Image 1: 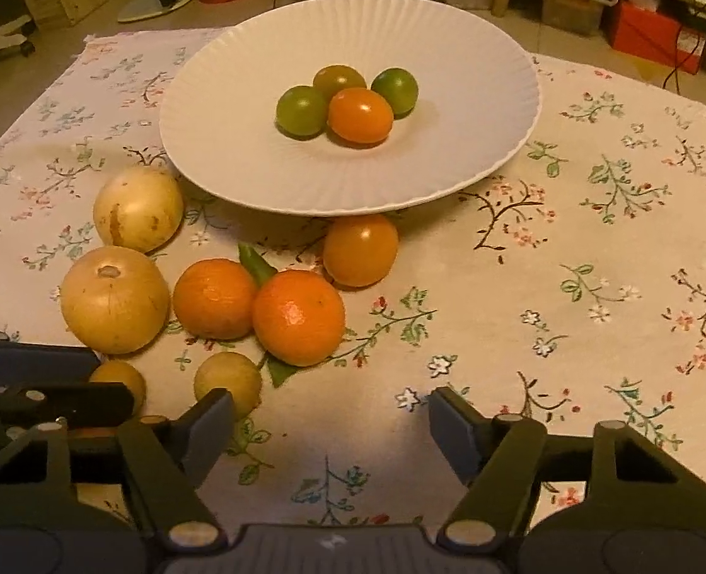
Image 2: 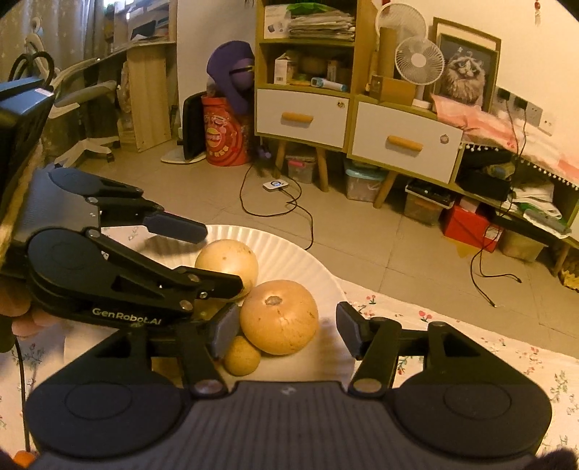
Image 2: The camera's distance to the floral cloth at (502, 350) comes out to 183 millimeters.
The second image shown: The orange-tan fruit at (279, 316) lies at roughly 158 millimeters from the camera.
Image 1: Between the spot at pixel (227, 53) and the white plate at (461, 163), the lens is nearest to the white plate at (461, 163).
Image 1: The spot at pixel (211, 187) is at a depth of 196 millimeters.
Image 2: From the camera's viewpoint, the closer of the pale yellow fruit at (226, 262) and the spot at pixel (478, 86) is the pale yellow fruit at (226, 262).
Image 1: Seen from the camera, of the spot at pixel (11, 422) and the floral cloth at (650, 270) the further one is the floral cloth at (650, 270).
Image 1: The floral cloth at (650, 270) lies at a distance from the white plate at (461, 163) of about 107 millimeters.
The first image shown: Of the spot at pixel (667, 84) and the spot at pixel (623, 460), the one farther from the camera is the spot at pixel (667, 84).
